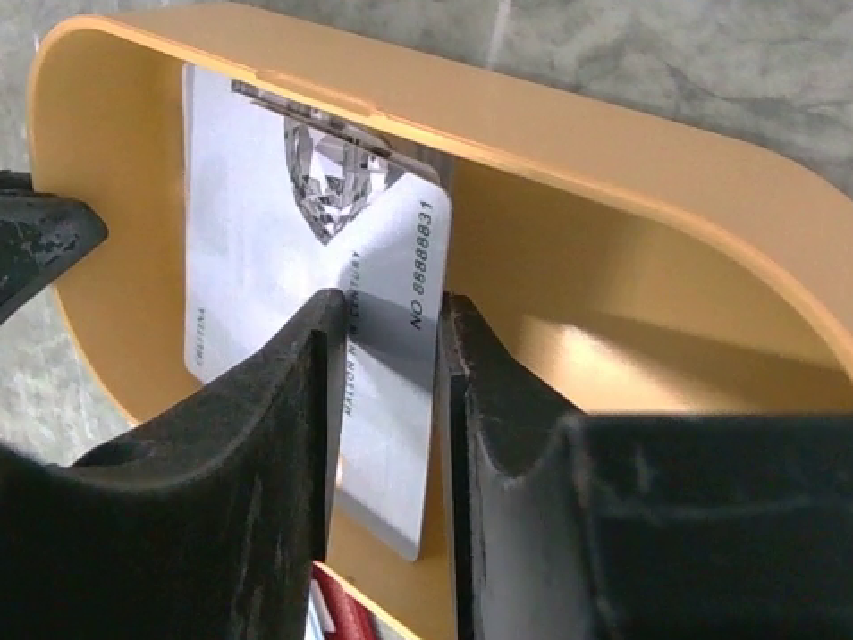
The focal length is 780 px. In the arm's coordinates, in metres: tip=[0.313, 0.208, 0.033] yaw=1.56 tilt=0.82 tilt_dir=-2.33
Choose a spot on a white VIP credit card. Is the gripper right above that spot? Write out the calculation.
White VIP credit card: pixel (319, 211)
Spot straight below the gripper: (395, 310)
Error right in the image: about -0.013 m
Error up in the image: about 0.019 m
Image right, in the arm's axes = (cos(yaw), sin(yaw)) = (cos(1.56), sin(1.56)) = (0.011, 1.000)
Image up, in the arm's axes = (-sin(yaw), cos(yaw)) = (-1.000, 0.011)
Move = error right * image right + error up * image up = -0.013 * (0.011, 1.000) + 0.019 * (-1.000, 0.011) = (-0.019, -0.013) m
Goal = tip + move = (0.313, 0.208) + (-0.019, -0.013) = (0.294, 0.195) m
Length of the move = sqrt((-0.019)^2 + (-0.013)^2) = 0.023 m
Lined up (within 0.02 m)? 0.023 >= 0.02, so no
